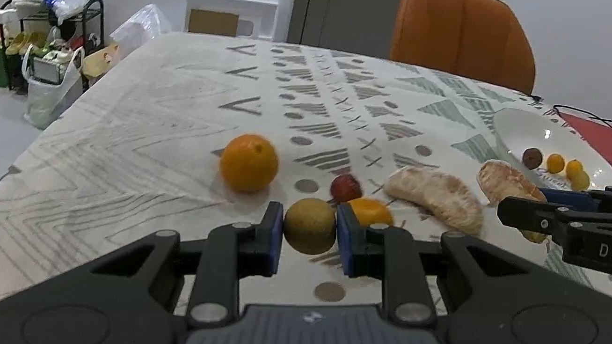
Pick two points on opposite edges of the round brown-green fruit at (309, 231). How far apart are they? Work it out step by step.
Physical size ≈ 2.3 cm
Opposite edges: (309, 198), (309, 254)
Size in pixels = 254 - 198 = 56 px
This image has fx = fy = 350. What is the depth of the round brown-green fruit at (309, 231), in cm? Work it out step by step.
Distance = focal length · physical size / size in pixels = 350 · 2.3 / 56 = 14.4 cm
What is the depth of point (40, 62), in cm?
120.9
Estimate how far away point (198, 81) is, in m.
0.372
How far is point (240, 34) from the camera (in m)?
1.666
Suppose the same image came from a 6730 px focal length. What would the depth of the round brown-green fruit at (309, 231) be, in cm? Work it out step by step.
Distance = focal length · physical size / size in pixels = 6730 · 2.3 / 56 = 276.4 cm
